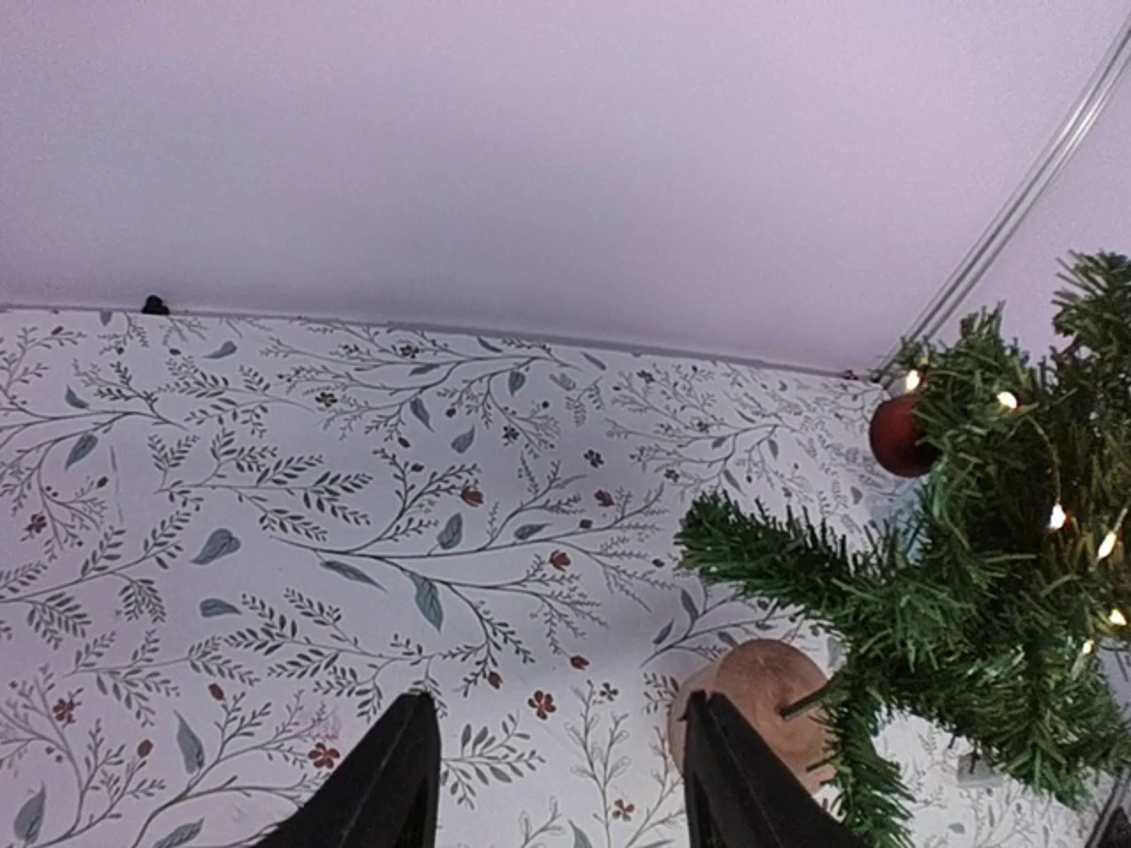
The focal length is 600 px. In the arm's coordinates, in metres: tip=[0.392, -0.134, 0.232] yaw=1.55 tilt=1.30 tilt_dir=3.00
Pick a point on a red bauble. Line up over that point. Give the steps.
Red bauble: at (893, 433)
Where the gripper would land: (379, 839)
Offset right in the image: about 0.206 m
Offset up in the image: about 0.175 m
Image right, in the arm's axes = (cos(yaw), sin(yaw)) = (cos(1.55), sin(1.55)) = (0.021, 1.000)
Image up, in the arm's axes = (-sin(yaw), cos(yaw)) = (-1.000, 0.021)
Move = offset right * image right + offset up * image up = 0.206 * (0.021, 1.000) + 0.175 * (-1.000, 0.021) = (-0.171, 0.210) m
Target = tip + move = (0.392, -0.134) + (-0.171, 0.210) = (0.221, 0.076) m
Distance to move = sqrt((-0.171)^2 + 0.210^2) = 0.271 m
Lined up before moving (within 0.02 m)? 0.271 >= 0.02, so no
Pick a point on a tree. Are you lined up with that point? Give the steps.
Tree: at (960, 608)
Where the gripper would land: (379, 839)
Offset right in the image: about 0.146 m
Offset up in the image: about 0.044 m
Image right, in the arm's axes = (cos(yaw), sin(yaw)) = (cos(1.55), sin(1.55)) = (0.021, 1.000)
Image up, in the arm's axes = (-sin(yaw), cos(yaw)) = (-1.000, 0.021)
Move = offset right * image right + offset up * image up = 0.146 * (0.021, 1.000) + 0.044 * (-1.000, 0.021) = (-0.041, 0.147) m
Target = tip + move = (0.392, -0.134) + (-0.041, 0.147) = (0.351, 0.013) m
Distance to move = sqrt((-0.041)^2 + 0.147^2) = 0.153 m
Lined up (within 0.02 m)? 0.153 >= 0.02, so no
